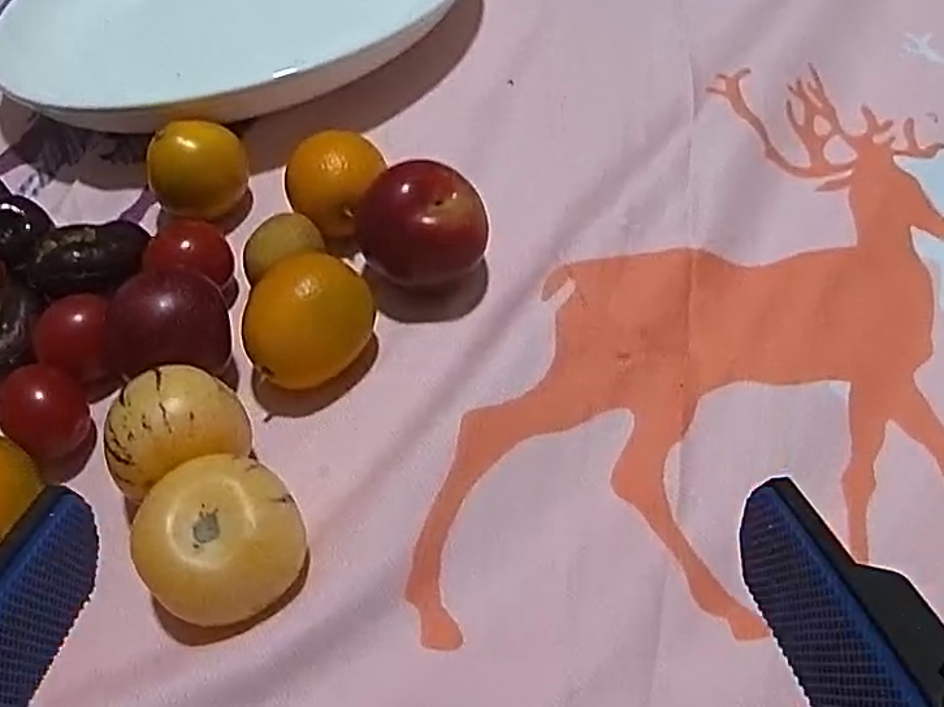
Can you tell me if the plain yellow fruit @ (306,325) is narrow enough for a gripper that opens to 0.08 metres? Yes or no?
yes
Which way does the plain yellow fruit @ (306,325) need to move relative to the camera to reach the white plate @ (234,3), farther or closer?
farther
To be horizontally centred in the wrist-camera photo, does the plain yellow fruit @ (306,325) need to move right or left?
right
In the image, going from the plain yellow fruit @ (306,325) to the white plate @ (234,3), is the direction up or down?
up
